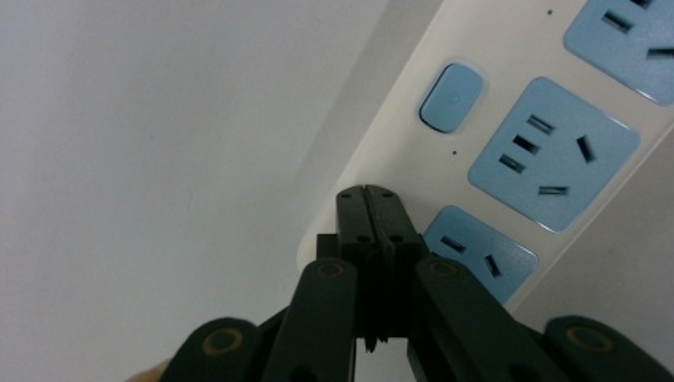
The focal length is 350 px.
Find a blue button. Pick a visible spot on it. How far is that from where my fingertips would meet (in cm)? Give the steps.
Where the fingertips would meet: at (366, 214), depth ≈ 11.4 cm
Blue button: at (449, 96), depth ≈ 9.6 cm
Ahead = object depth - fingertip depth = 9.6 - 11.4 = -1.8 cm
Right of the fingertips ≈ 2.2 cm
Down from the fingertips ≈ -3.4 cm
Total distance = sqrt(ahead^2 + right^2 + down^2) = sqrt((-1.8)^2 + 2.2^2 + (-3.4)^2) = 4.4 cm
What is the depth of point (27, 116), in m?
0.15
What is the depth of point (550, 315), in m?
0.14
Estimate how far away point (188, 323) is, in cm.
16.5
